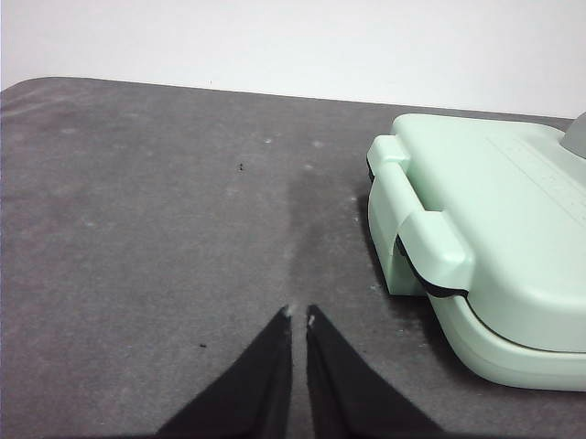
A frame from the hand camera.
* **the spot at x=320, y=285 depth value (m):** 0.308
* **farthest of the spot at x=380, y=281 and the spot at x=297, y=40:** spot at x=297, y=40
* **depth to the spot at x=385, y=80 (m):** 0.692
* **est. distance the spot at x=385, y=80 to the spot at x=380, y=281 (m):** 0.473
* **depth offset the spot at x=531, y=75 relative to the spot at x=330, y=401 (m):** 0.617
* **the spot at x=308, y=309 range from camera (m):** 0.285
